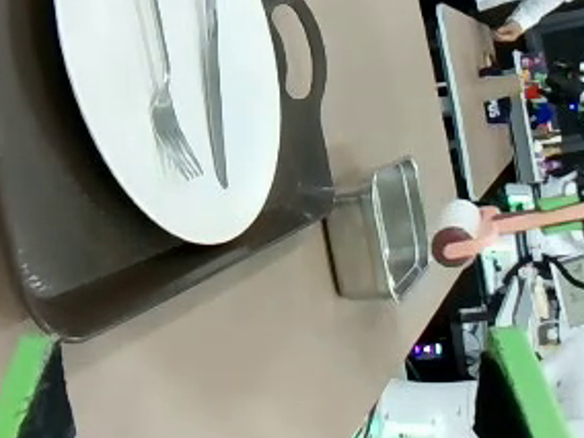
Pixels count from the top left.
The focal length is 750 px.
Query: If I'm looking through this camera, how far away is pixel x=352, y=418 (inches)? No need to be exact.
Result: 27 inches.
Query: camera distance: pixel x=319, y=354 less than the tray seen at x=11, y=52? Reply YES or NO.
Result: NO.
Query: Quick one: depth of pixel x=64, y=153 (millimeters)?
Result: 365 millimeters.
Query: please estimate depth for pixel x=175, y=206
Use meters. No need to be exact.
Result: 0.43 meters.
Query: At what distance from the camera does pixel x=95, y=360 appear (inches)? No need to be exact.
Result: 15 inches.
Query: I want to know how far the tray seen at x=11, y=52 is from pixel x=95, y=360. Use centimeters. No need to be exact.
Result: 16 centimeters.
